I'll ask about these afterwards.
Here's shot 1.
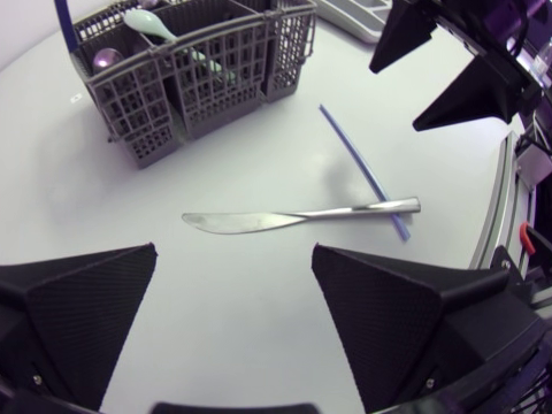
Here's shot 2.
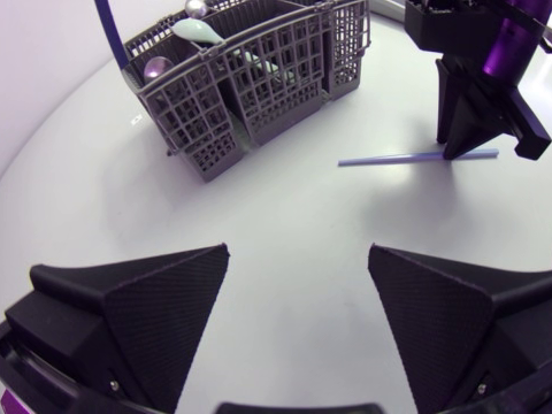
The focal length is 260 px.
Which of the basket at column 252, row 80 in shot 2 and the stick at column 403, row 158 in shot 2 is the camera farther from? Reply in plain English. Measured from the camera, the farther of the basket at column 252, row 80 in shot 2 and the stick at column 403, row 158 in shot 2 is the stick.
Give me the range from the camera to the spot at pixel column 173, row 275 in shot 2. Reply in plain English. Along the camera's viewing axis, the spot at pixel column 173, row 275 in shot 2 is 71 millimetres out.
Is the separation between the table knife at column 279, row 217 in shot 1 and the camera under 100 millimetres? no
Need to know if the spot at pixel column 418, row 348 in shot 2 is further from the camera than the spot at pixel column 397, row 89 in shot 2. no
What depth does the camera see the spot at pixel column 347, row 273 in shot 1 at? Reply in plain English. The estimated depth of the spot at pixel column 347, row 273 in shot 1 from the camera is 84 millimetres.
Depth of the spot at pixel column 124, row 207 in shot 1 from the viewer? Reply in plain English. The depth at the spot at pixel column 124, row 207 in shot 1 is 211 millimetres.
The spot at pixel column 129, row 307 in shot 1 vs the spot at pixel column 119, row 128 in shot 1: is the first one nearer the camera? yes
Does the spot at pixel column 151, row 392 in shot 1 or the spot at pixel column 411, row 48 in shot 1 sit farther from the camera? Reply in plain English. Of the two, the spot at pixel column 151, row 392 in shot 1 and the spot at pixel column 411, row 48 in shot 1, the farther is the spot at pixel column 411, row 48 in shot 1.
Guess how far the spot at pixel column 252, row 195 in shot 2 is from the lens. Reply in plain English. The spot at pixel column 252, row 195 in shot 2 lies at roughly 229 millimetres from the camera.
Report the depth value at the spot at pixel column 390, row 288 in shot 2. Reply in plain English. Seen from the camera, the spot at pixel column 390, row 288 in shot 2 lies at a depth of 83 millimetres.
